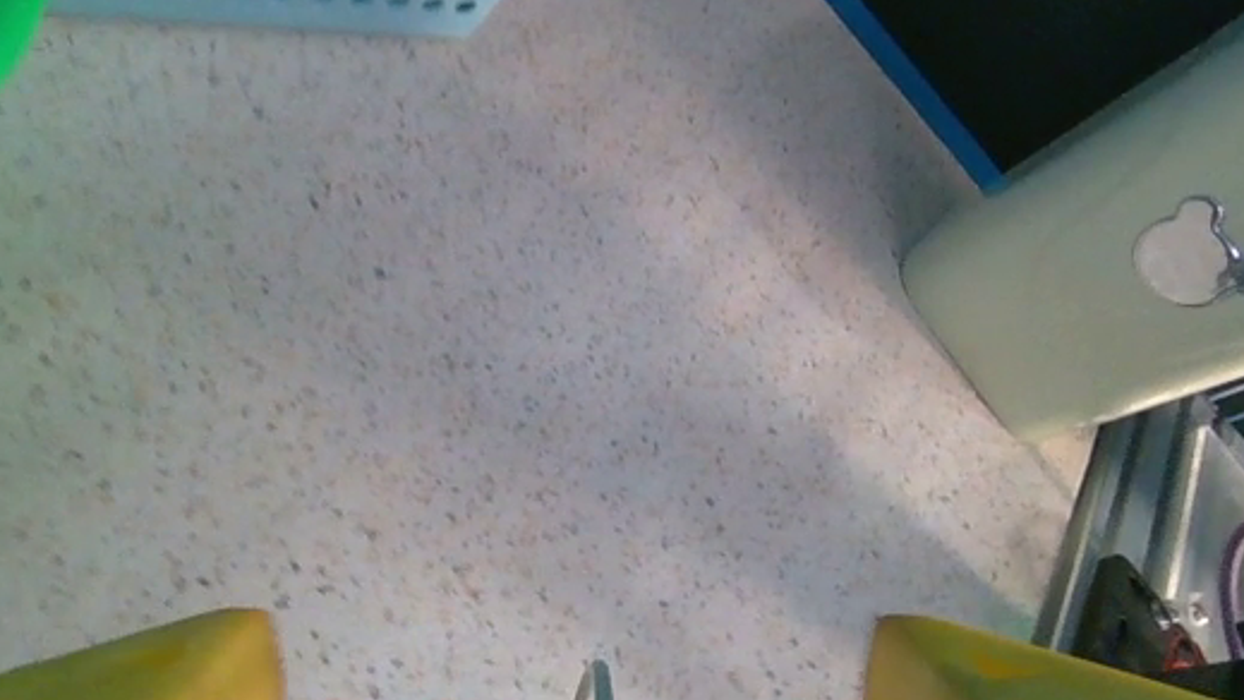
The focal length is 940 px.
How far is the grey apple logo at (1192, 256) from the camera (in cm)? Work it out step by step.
Actual size ≈ 4.0 cm
Endpoints: (1163, 218), (1223, 296)
Apparent size = √((1223 - 1163)² + (296 - 218)²) = 98 px
Distance = focal length · actual size / apparent size = 940 · 4.0 / 98 = 38.4 cm
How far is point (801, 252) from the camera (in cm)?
44.1
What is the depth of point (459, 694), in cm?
26.0
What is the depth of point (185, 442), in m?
0.25
